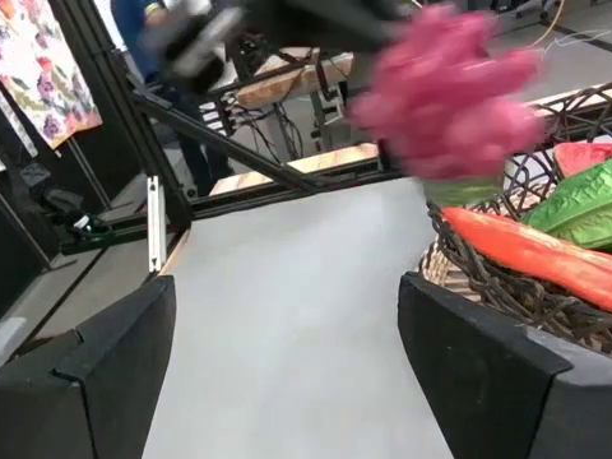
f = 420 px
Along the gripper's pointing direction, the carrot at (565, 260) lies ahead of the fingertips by 133 millimeters.
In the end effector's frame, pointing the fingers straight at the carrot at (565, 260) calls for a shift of 179 millimeters right and 53 millimeters down.
